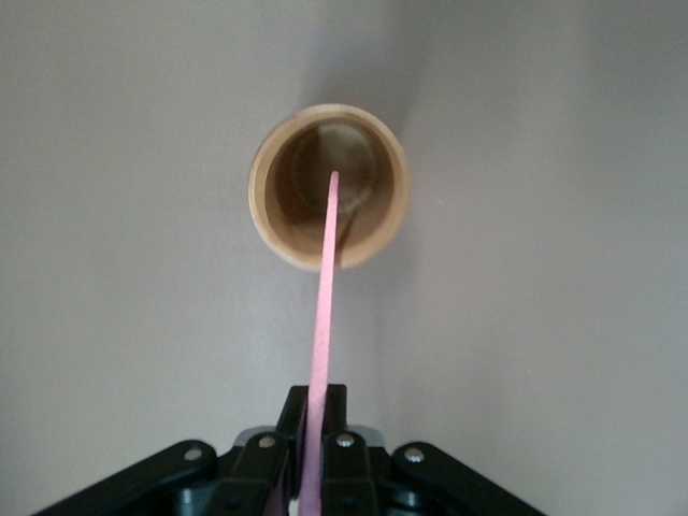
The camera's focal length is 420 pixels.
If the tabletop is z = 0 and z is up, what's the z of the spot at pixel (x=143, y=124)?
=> approx. 0.0 centimetres
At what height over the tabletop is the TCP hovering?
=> approx. 19.1 centimetres
